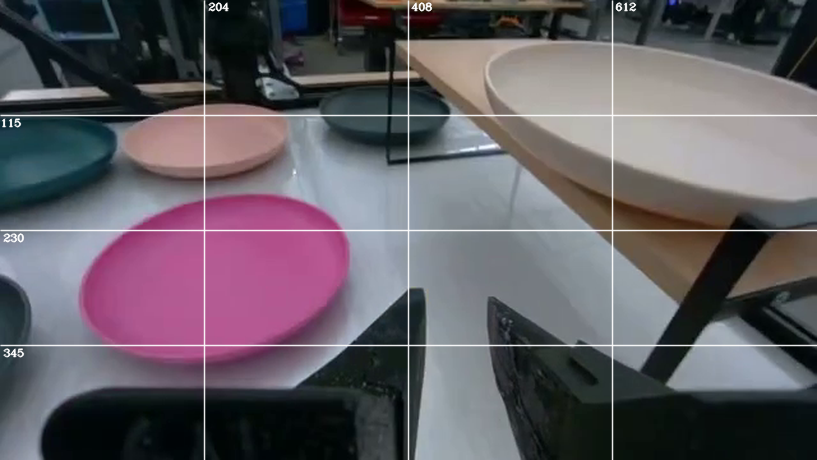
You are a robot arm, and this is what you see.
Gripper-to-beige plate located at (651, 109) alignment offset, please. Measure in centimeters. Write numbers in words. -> Sixteen centimetres right, four centimetres up
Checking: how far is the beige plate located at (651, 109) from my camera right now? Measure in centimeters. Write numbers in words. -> Twenty-eight centimetres
